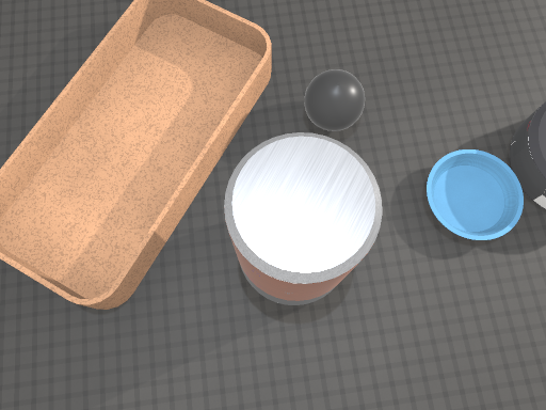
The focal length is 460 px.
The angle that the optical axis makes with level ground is 72°.
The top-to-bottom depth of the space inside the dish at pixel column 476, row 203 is 1.0 cm.
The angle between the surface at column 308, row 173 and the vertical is 90°.
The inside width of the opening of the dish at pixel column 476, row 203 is 6.0 cm.
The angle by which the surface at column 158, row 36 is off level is 0°.
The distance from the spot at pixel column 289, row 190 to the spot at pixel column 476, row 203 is 17.5 cm.
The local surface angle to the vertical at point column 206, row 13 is 0°.
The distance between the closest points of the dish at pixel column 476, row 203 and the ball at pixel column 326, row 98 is 6.2 cm.
